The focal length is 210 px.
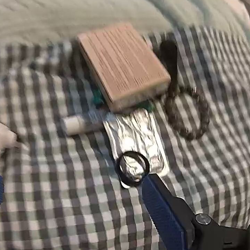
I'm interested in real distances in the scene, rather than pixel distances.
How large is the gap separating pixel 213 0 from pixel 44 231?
545mm

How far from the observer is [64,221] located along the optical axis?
7.46 inches

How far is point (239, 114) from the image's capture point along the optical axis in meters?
0.307

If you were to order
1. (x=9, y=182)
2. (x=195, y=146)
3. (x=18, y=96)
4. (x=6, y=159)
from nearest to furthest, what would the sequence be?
(x=9, y=182), (x=6, y=159), (x=18, y=96), (x=195, y=146)

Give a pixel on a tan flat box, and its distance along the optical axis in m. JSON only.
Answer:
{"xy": [122, 65], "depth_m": 0.230}

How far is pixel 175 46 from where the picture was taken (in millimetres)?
278

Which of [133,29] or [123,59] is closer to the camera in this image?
[123,59]

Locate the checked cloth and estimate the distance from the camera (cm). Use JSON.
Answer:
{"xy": [67, 215], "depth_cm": 19.3}

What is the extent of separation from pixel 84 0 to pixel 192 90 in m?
0.214

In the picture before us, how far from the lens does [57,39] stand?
0.266 m

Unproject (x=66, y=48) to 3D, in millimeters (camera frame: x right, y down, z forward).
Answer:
(-73, -99, 257)

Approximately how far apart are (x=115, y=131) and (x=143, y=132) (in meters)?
0.034

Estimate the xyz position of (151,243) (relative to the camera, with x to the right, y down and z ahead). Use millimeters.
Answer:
(37, 133, 217)

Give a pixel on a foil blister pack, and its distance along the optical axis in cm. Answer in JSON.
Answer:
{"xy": [136, 138], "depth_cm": 25.1}

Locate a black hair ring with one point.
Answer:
[133,169]

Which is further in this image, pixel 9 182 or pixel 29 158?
pixel 29 158

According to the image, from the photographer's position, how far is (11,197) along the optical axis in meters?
0.181

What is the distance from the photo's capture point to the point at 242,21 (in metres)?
0.443

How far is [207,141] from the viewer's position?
28.5 cm

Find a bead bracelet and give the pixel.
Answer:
[188,114]

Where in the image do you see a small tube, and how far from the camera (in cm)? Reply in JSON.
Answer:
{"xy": [80, 123], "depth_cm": 24.2}

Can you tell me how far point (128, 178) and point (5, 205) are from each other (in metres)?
0.132

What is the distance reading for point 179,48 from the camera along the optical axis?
31.3cm
